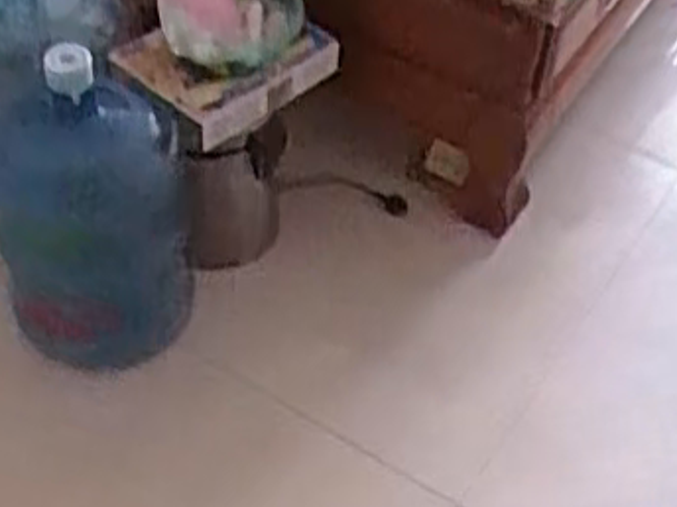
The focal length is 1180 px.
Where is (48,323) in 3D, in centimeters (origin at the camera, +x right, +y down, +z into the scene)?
(-43.5, 10.5, 176.8)

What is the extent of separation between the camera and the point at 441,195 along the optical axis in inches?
78.94

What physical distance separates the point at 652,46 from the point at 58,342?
1078 mm

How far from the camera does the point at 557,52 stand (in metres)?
1.71

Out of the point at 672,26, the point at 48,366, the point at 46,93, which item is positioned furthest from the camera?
the point at 672,26

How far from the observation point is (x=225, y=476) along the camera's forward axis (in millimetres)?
1770

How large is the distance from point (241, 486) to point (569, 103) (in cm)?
78.6

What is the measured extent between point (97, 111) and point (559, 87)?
732mm

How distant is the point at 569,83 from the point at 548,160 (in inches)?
5.19

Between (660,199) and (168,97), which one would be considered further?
(660,199)

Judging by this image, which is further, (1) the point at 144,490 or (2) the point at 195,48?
(1) the point at 144,490

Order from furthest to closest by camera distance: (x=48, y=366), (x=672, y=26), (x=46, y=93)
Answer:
(x=672, y=26)
(x=48, y=366)
(x=46, y=93)

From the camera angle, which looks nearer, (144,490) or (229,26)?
(229,26)

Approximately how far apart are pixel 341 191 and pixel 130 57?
1.645ft

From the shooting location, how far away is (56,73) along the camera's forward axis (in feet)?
5.09

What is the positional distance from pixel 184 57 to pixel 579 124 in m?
0.66

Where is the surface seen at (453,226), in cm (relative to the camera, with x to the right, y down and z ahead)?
(19.6, -4.5, 202.1)

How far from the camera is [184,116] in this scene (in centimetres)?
167.4

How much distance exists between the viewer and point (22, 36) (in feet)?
5.41

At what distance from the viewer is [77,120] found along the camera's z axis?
1559 mm

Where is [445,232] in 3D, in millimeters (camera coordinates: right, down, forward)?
(183, -35, 2025)

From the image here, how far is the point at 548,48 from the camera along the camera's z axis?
67.49 inches

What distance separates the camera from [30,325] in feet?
5.87
